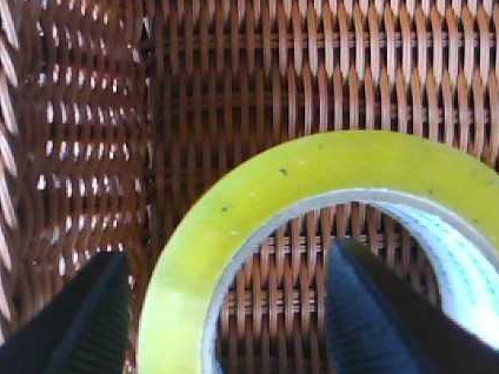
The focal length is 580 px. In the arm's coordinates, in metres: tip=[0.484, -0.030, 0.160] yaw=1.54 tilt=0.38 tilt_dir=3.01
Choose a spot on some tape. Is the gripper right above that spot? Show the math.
Tape: at (366, 232)
Where the gripper would land: (232, 272)
Offset right in the image ≈ 0.048 m
Offset up in the image ≈ 0.004 m
Image right, in the arm's axes = (cos(yaw), sin(yaw)) = (cos(1.54), sin(1.54)) = (0.031, 1.000)
Image up, in the arm's axes = (-sin(yaw), cos(yaw)) = (-1.000, 0.031)
Move = offset right * image right + offset up * image up = 0.048 * (0.031, 1.000) + 0.004 * (-1.000, 0.031) = (-0.003, 0.048) m
Goal = tip + move = (0.484, -0.030) + (-0.003, 0.048) = (0.481, 0.018) m
Distance to move = sqrt((-0.003)^2 + 0.048^2) = 0.048 m
Lined up (within 0.02 m)? 0.048 >= 0.02, so no
